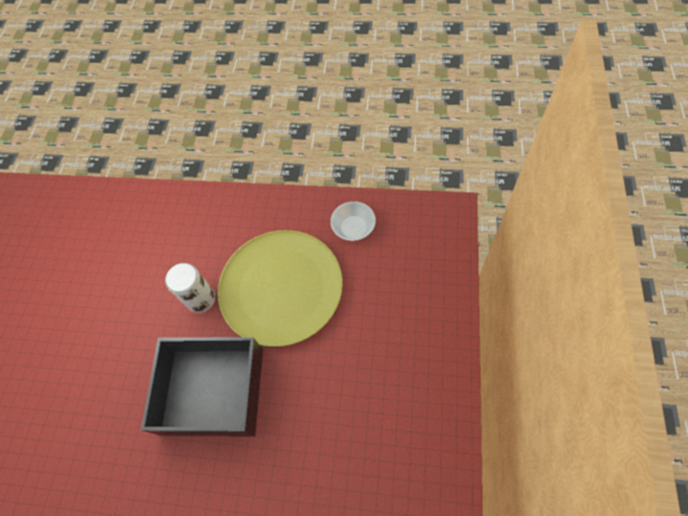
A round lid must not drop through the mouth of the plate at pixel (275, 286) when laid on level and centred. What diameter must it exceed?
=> About 268 mm.
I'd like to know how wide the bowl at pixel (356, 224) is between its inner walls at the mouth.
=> About 96 mm.
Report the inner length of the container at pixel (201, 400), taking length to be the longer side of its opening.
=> About 181 mm.
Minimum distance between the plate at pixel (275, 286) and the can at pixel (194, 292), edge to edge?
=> About 11 mm.
